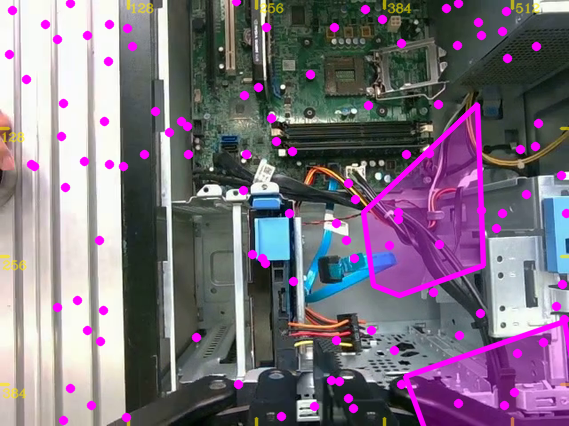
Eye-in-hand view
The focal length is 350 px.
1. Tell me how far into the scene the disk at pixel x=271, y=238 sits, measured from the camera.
around 21.5 centimetres
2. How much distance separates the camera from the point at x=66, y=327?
around 36.9 centimetres
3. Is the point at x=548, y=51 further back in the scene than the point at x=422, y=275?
no
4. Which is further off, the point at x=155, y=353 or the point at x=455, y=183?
the point at x=455, y=183
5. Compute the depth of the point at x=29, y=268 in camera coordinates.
around 37.1 centimetres
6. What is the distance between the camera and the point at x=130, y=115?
around 20.1 centimetres
